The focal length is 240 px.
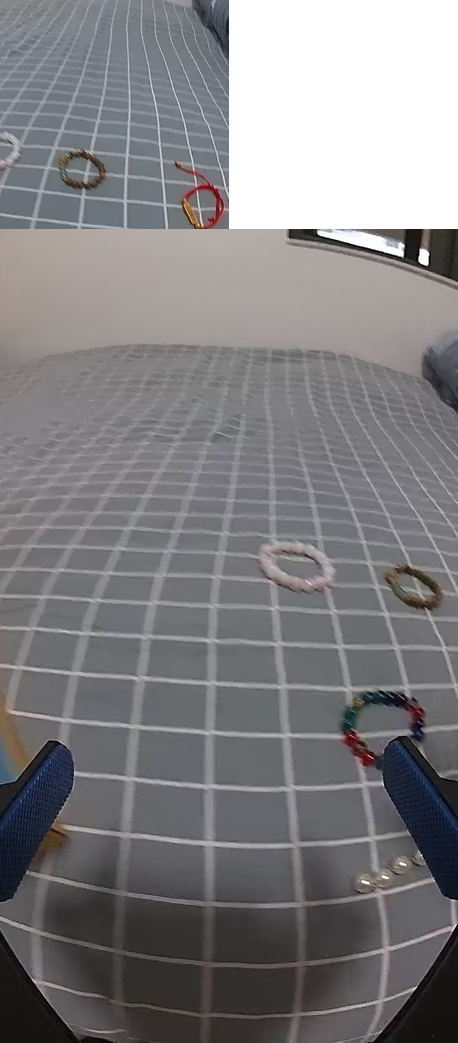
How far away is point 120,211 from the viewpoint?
255mm

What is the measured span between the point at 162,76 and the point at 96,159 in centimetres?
32.6

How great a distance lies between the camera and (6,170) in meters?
0.272

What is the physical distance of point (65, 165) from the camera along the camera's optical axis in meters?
0.294

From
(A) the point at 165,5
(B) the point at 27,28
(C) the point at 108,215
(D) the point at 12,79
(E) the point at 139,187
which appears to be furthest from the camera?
(A) the point at 165,5

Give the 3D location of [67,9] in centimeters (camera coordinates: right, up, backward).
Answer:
(-15.8, 40.7, -84.5)

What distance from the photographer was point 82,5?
0.883 m

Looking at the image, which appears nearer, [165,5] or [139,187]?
[139,187]

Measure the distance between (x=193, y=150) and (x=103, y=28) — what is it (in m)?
0.540

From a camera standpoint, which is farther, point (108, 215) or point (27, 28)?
point (27, 28)

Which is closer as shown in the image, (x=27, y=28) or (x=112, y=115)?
(x=112, y=115)

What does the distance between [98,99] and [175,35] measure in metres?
0.512

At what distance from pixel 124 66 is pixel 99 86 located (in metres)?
0.123

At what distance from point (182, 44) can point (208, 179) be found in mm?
560

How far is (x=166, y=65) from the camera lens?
0.618 m

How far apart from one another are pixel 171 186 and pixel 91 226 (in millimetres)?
121

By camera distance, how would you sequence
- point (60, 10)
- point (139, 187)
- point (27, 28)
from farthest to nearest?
point (60, 10) → point (27, 28) → point (139, 187)

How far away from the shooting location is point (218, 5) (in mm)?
775

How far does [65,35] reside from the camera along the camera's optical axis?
2.255 feet

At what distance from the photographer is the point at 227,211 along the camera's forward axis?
276 millimetres

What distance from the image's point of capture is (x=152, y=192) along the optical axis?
28.4cm

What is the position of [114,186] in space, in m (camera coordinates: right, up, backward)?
(0.001, -0.087, -0.282)

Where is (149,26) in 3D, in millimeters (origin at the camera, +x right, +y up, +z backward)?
(130, 316, -814)
